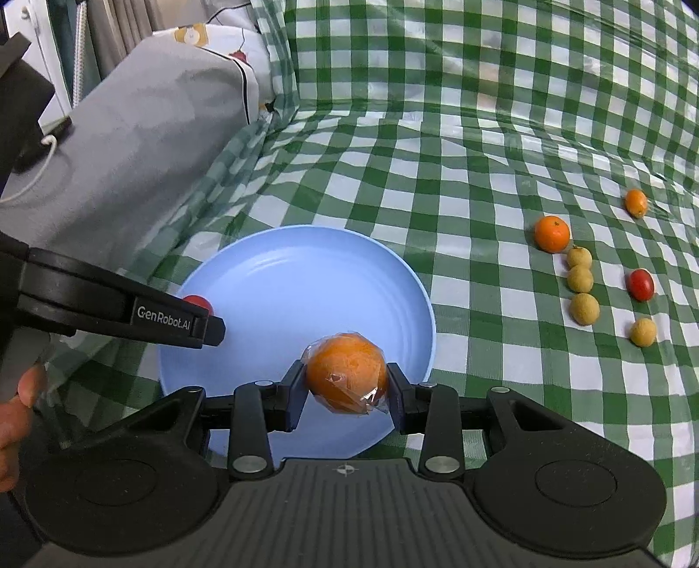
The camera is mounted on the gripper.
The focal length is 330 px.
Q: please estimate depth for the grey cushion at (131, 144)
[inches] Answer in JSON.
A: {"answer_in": 10.3}
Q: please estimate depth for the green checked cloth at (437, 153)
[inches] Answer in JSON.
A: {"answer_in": 15.1}
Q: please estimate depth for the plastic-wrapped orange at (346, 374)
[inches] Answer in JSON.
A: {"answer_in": 4.9}
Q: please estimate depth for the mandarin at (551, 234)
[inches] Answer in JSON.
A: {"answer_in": 10.6}
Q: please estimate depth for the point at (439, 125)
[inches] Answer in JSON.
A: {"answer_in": 16.8}
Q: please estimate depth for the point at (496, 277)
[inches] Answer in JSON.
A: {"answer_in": 10.5}
